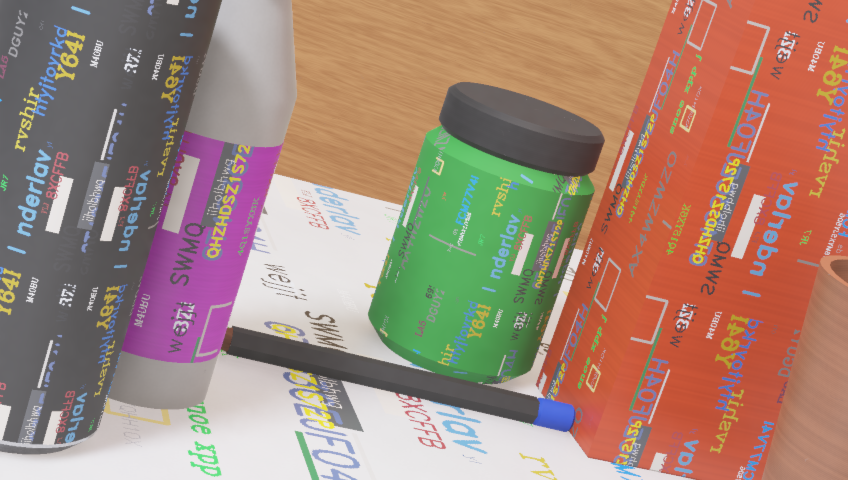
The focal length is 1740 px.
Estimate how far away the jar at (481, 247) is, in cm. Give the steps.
Actual size ≈ 10.5 cm
Edges: (440, 373), (532, 97)
Size in the image = √((532 − 440)² + (373 − 97)²) = 291 px
Distance from the camera = focal length × actual size ÷ size in the image = 1740 × 10.5 ÷ 291 = 62.8 cm
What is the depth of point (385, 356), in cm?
60.9
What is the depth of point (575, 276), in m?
0.617
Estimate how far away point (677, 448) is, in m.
0.582
